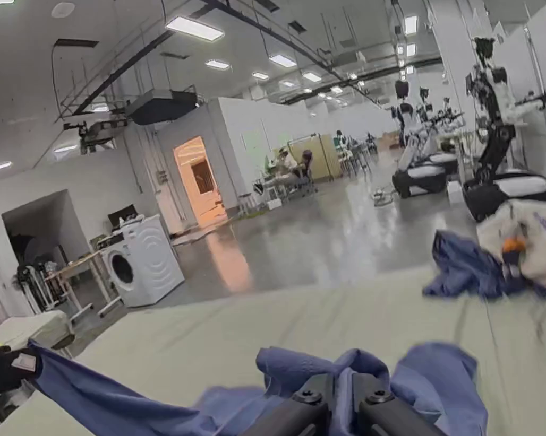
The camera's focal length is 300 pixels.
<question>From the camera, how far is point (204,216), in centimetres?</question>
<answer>786.0 cm</answer>
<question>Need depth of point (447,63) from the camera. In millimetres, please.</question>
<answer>4572 mm</answer>
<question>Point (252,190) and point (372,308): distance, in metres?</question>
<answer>6.713 m</answer>
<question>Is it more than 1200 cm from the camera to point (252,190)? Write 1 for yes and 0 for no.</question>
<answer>0</answer>
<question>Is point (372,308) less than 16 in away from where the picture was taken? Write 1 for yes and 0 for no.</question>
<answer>0</answer>
